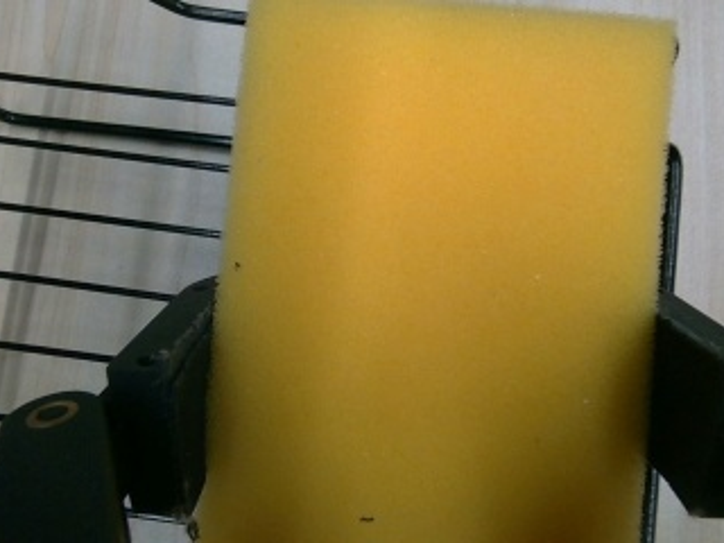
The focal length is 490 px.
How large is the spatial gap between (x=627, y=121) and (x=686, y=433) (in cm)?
4.7

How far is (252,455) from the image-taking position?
7.5 cm

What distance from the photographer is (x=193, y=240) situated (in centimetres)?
15.9

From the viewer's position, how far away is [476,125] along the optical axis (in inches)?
2.73

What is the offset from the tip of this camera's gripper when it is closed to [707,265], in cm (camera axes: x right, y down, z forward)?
(10.1, -0.9, 4.4)

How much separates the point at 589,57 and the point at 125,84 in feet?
0.49

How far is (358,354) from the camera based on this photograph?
0.07m

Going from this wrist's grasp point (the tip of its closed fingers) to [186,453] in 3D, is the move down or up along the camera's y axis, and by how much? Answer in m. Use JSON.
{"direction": "down", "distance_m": 0.019}

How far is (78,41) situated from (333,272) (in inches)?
5.95

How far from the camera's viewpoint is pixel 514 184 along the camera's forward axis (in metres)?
0.07

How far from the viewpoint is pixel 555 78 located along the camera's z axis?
70mm

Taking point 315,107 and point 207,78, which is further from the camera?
point 207,78

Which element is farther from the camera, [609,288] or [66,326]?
[66,326]

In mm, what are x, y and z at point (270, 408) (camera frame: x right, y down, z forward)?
(-14, 20, 73)

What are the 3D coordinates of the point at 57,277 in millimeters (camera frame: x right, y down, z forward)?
(-97, 2, 159)

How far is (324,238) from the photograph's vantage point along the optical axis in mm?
70

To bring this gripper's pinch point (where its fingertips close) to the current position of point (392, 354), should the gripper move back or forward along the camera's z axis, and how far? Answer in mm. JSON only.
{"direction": "back", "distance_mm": 42}

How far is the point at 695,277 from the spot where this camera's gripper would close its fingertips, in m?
0.11

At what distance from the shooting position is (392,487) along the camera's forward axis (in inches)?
2.85

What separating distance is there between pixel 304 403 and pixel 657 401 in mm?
56

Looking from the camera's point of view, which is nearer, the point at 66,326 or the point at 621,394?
the point at 621,394

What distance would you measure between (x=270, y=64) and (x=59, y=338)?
130 mm

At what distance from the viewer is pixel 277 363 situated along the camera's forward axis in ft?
0.24

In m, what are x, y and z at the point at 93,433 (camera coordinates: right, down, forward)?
(-0.033, 0.020, 0.061)
